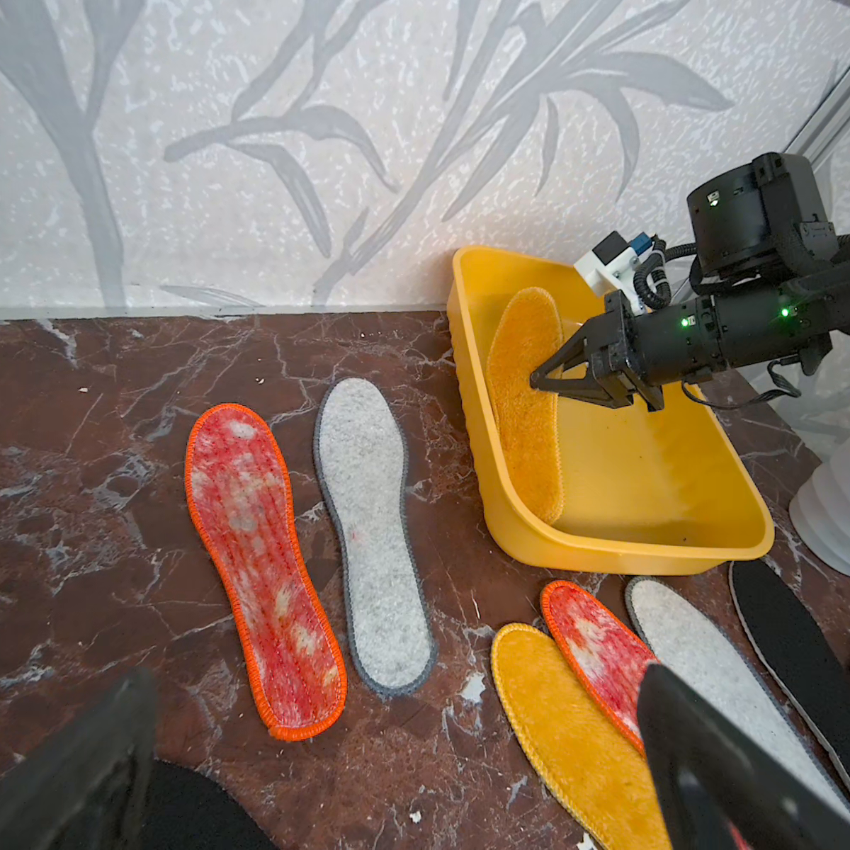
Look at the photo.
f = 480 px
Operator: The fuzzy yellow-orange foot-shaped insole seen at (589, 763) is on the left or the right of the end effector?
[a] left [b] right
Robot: b
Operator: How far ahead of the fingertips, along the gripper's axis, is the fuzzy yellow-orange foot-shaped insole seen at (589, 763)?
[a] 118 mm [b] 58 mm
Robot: a
